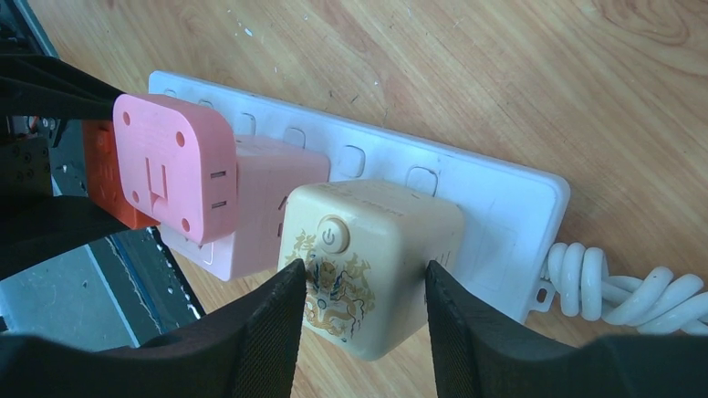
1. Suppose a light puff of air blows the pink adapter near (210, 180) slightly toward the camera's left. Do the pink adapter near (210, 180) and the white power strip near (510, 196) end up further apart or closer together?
Further apart
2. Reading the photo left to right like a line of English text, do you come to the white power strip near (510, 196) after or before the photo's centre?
After
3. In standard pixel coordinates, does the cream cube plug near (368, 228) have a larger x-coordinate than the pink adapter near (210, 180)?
Yes
